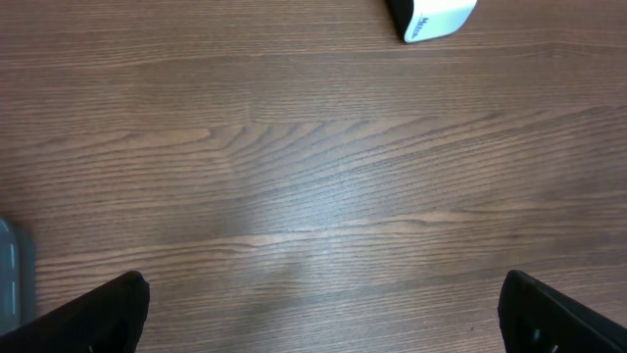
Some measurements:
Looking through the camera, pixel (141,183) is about 0.333 metres away.
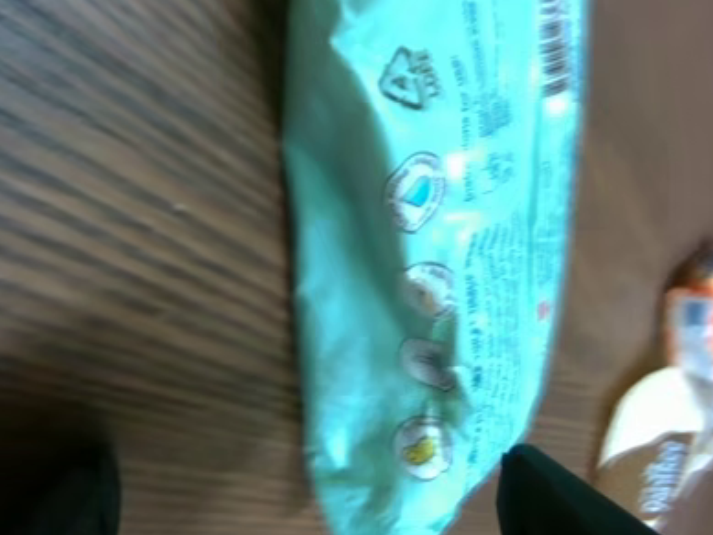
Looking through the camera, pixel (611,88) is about 0.196 metres away.
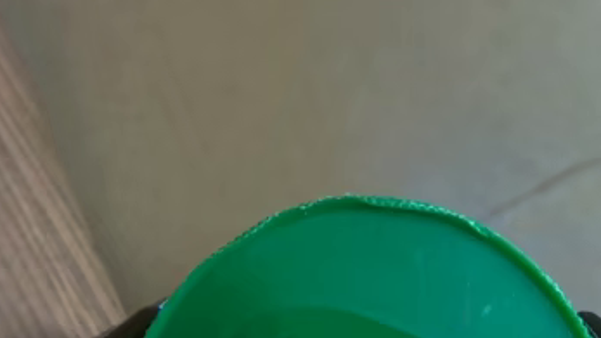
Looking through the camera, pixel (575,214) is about 0.223 metres away.
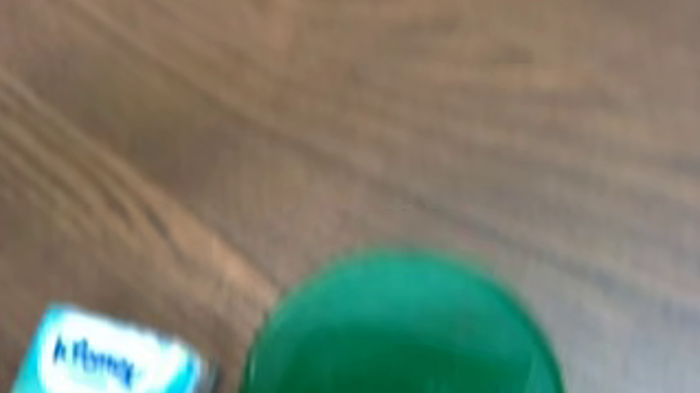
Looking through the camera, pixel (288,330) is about 0.147 metres away.
